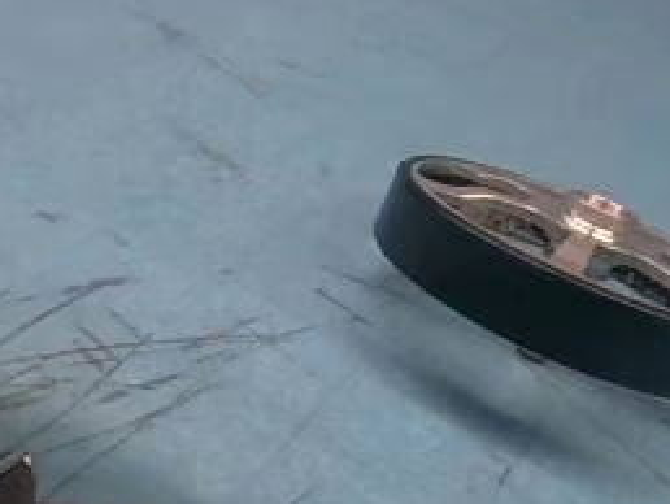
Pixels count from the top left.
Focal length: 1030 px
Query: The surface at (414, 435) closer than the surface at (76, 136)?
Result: yes
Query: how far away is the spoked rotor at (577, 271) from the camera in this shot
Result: The spoked rotor at (577, 271) sits about 7.8 inches away.
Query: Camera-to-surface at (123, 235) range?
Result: I'd estimate 8.9 inches.
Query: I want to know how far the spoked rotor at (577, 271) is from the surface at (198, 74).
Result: They're about 5.5 inches apart.
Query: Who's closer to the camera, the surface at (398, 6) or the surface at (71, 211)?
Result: The nearer one is the surface at (71, 211).
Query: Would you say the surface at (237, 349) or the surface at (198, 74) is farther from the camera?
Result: I think the surface at (198, 74).
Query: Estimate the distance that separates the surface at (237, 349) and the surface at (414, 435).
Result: I get 1.5 inches.
